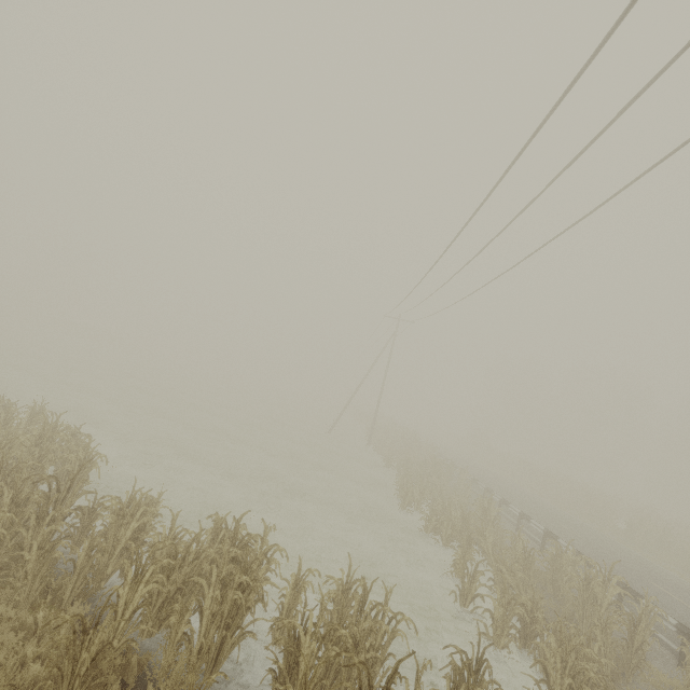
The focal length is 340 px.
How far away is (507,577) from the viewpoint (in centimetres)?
1026

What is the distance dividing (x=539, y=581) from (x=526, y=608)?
4.28 metres

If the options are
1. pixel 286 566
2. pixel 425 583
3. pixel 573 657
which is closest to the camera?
pixel 573 657

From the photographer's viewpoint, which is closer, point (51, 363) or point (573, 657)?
point (573, 657)

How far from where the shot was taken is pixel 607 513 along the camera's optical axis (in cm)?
2662

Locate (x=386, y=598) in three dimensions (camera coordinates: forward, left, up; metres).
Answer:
(6.11, -0.74, -4.50)

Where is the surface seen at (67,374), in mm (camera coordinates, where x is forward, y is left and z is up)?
(26031, 20947, -2237)

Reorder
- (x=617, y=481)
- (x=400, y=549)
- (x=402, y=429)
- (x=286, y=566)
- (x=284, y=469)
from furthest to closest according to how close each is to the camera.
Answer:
1. (x=617, y=481)
2. (x=402, y=429)
3. (x=284, y=469)
4. (x=400, y=549)
5. (x=286, y=566)

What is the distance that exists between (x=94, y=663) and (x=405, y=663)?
232 inches

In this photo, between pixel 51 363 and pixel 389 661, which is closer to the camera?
pixel 389 661

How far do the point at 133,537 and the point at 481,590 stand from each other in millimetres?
10925

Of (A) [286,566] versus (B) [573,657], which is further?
(A) [286,566]

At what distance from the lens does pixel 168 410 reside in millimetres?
24422

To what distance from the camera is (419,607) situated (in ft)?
31.8

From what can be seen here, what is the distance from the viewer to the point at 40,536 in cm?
576

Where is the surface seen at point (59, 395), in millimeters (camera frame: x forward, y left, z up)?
(20125, 16635, -2924)

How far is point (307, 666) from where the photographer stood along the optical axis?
373 cm
